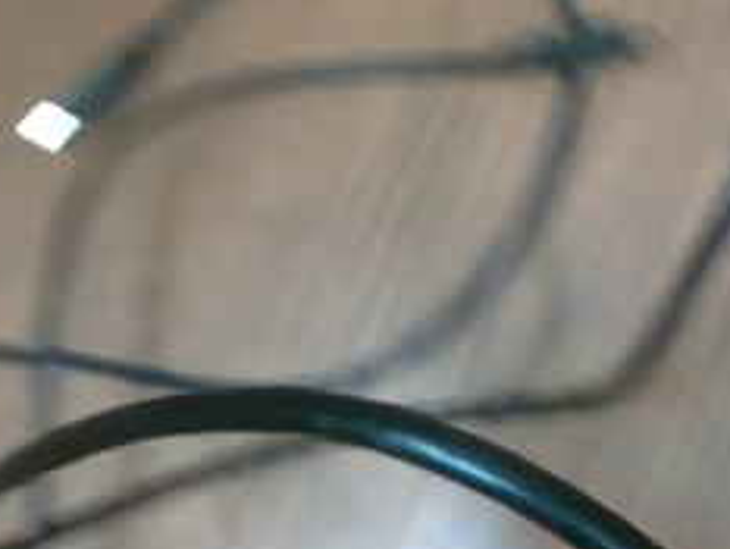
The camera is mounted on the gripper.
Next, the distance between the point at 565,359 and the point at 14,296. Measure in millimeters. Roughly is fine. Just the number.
170
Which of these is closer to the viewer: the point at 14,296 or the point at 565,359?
point at 565,359
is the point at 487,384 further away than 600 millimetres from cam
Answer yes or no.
no
